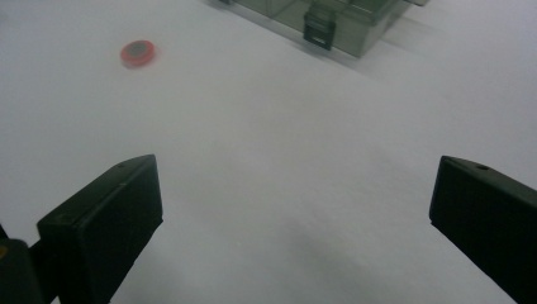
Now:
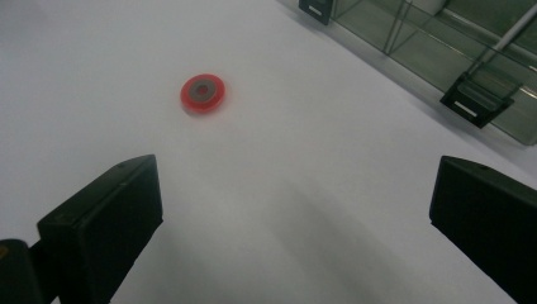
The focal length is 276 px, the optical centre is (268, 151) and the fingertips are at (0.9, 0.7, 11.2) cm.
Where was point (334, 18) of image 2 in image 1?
[235, 0]
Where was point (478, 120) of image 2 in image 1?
[327, 46]
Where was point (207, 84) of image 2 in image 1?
[141, 45]
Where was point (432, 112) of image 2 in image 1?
[301, 47]
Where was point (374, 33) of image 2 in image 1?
[258, 5]
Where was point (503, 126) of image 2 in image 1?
[341, 47]
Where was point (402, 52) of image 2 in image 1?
[282, 16]
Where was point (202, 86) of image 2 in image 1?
[138, 47]
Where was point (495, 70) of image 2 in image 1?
[320, 5]
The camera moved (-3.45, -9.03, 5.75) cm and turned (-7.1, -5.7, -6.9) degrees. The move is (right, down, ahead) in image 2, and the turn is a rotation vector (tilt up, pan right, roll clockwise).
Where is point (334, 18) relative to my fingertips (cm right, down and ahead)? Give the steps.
In image 1: (235, 0)
Lens distortion: small
With the camera's turn undone = (235, 0) rotated by (7.1, 5.7, 6.9) degrees = (283, -49)
Parallax in y = -49 − 18 = -67 px
Pixels from centre = -49 − 151 = -200 px
Depth = (focal length × move down − pixels from centre × move ahead) / parallax = (276 × (-9.03) − (-200) × 5.75) / (-67) = (-2492.28 − (-1150)) / (-67) = -1342.28 / (-67) = 20.0 cm
Right of the camera = (x − centre x) × depth / focal length = (334 − 268) × 20.0 / 276 = 4.8 cm
Down from the camera = (y − centre y) × depth / focal length = (18 − 151) × 20.0 / 276 = -9.6 cm
Offset = (right, down, depth) − fingertips = (4.8, -9.6, 20.0) − (0.9, 0.7, 11.2) = (3.9, -10.3, 8.8) cm
Would the fingertips close on that exact spot? no
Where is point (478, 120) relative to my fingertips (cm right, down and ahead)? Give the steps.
In image 1: (327, 46)
Lens distortion: small
With the camera's turn undone = (327, 46) rotated by (7.1, 5.7, 6.9) degrees = (376, 11)
Parallax in y = 11 − 120 = -109 px
Pixels from centre = 11 − 151 = -140 px
Depth = (focal length × move down − pixels from centre × move ahead) / parallax = (276 × (-9.03) − (-140) × 5.75) / (-109) = (-2492.28 − (-805)) / (-109) = -1687.28 / (-109) = 15.5 cm
Right of the camera = (x − centre x) × depth / focal length = (478 − 268) × 15.5 / 276 = 11.8 cm
Down from the camera = (y − centre y) × depth / focal length = (120 − 151) × 15.5 / 276 = -1.7 cm
Offset = (right, down, depth) − fingertips = (11.8, -1.7, 15.5) − (0.9, 0.7, 11.2) = (10.9, -2.4, 4.3) cm
Would the fingertips close on that exact spot? no
